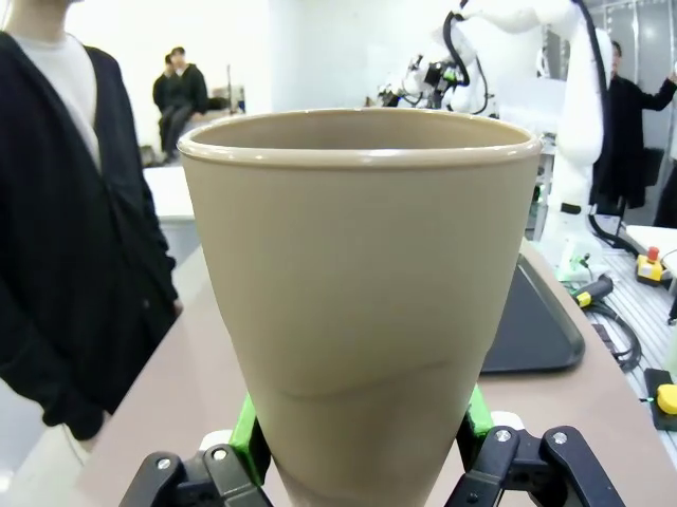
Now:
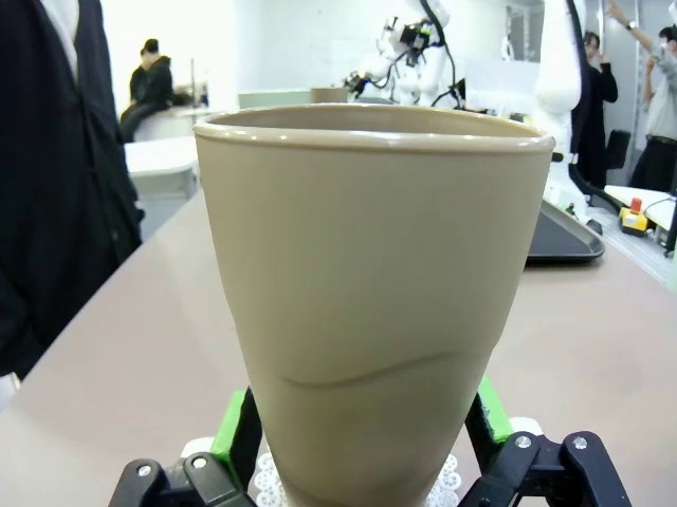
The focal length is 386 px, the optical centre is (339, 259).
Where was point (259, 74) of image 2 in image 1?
[295, 79]
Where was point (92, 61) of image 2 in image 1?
[113, 138]
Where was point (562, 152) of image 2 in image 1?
[580, 204]
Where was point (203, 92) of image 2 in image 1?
[240, 96]
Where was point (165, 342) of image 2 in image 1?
[187, 442]
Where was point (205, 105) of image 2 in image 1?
[242, 110]
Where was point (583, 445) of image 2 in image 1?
on the gripper
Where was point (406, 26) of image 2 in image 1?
[432, 65]
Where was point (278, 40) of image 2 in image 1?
[314, 45]
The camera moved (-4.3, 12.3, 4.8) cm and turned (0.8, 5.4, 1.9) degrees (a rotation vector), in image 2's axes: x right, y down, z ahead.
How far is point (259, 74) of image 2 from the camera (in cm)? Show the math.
Same point in image 1: (295, 79)
Lens distortion: too large to triangulate
Estimated depth: about 398.6 cm
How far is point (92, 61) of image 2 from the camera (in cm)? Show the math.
Same point in image 1: (113, 138)
Lens distortion: too large to triangulate
Estimated depth: about 44.0 cm
